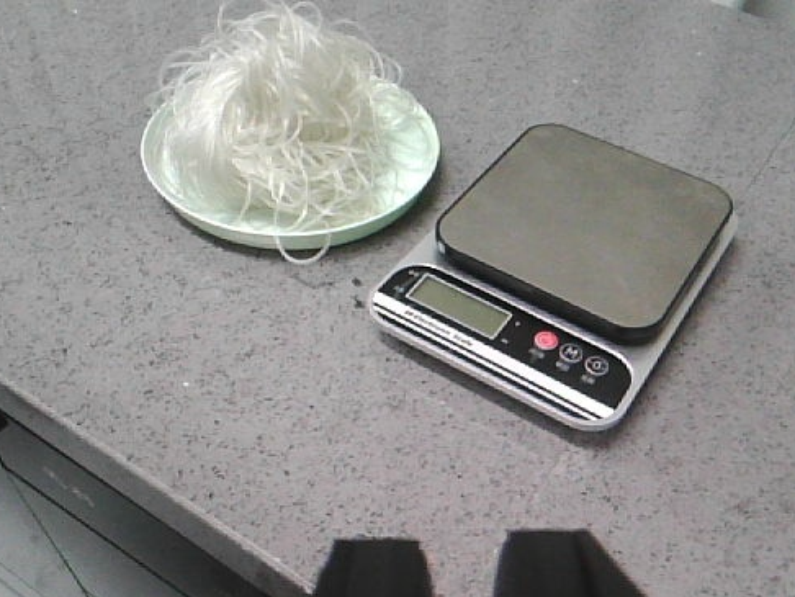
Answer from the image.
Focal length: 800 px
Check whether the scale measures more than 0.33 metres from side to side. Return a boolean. False
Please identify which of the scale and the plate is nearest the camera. scale
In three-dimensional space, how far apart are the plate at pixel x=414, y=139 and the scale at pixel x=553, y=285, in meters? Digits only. 0.172
